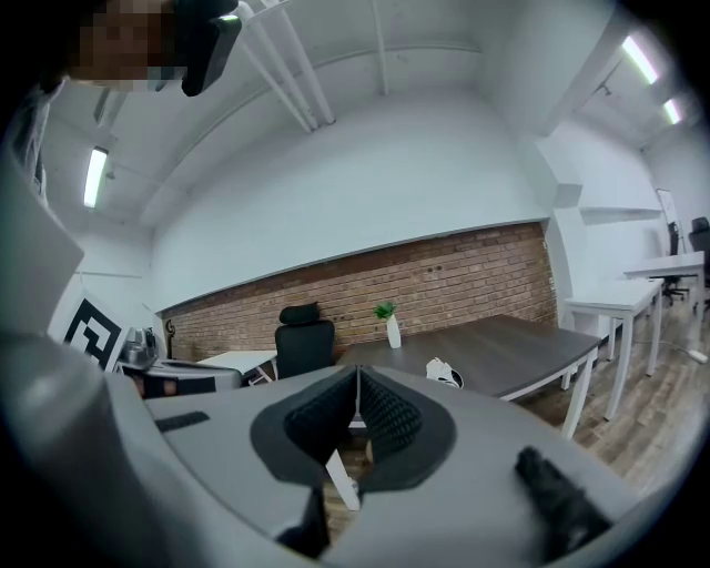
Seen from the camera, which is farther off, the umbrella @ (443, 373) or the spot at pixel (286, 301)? the spot at pixel (286, 301)
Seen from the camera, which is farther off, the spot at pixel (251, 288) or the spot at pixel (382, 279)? the spot at pixel (251, 288)
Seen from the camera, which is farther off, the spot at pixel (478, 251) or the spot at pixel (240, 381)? the spot at pixel (478, 251)
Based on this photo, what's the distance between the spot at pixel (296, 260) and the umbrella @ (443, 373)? approximately 1.21 m
